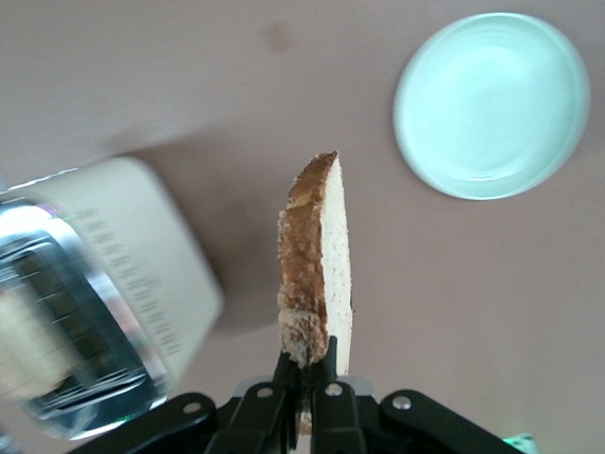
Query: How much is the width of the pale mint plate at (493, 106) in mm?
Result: Roughly 222 mm.
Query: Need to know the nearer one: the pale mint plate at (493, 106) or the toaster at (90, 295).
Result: The toaster.
